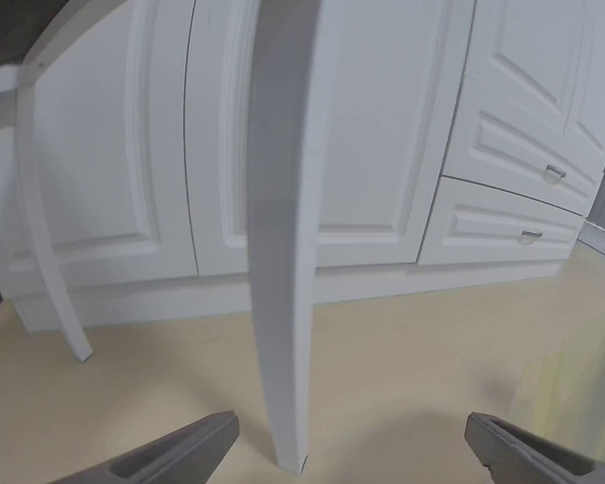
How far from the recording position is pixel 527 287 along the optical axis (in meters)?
0.59

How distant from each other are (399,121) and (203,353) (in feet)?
1.51

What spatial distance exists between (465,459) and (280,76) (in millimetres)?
372

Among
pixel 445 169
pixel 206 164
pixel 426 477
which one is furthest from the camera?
pixel 445 169

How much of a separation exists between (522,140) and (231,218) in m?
0.59

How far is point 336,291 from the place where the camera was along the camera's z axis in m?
0.47

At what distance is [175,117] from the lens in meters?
0.30

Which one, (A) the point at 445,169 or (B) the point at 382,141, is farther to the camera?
(A) the point at 445,169

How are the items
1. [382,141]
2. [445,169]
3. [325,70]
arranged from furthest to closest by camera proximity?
1. [445,169]
2. [382,141]
3. [325,70]

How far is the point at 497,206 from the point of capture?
0.47 m

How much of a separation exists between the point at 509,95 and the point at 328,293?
0.53 meters

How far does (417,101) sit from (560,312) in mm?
689

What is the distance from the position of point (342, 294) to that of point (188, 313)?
289 millimetres

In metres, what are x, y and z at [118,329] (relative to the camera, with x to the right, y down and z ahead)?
(-0.335, 0.137, 0.392)

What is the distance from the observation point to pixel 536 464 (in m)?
0.03

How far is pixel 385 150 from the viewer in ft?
1.23

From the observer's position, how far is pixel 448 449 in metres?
0.20

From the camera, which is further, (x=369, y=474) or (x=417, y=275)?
(x=417, y=275)

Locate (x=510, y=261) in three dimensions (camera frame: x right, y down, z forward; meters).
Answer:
(0.586, 0.031, 0.569)

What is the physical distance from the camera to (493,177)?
1.416ft

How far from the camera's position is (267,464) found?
0.20 meters

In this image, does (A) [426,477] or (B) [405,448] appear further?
(B) [405,448]

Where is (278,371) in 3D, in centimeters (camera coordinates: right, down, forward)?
(-1.5, 7.1, 13.1)
